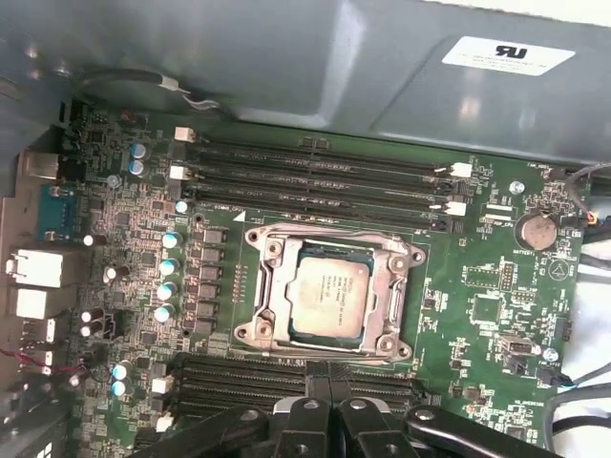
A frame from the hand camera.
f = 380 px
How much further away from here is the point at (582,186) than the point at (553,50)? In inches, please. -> Estimated 4.7 inches.
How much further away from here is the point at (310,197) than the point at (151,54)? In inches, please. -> Estimated 2.9 inches.
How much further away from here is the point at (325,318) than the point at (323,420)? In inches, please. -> Estimated 4.3 inches.
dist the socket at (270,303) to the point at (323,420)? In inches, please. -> Just about 4.5 inches.
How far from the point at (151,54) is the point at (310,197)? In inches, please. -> Straight line: 4.2 inches.
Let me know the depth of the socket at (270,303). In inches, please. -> Around 8.4 inches.
